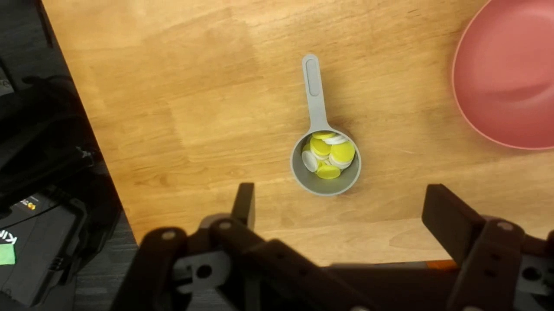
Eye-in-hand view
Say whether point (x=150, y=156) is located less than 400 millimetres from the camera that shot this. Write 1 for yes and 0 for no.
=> 0
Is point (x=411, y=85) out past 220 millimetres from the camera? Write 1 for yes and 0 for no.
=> 1
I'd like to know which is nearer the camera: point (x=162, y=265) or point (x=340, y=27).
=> Point (x=162, y=265), by the look of it.
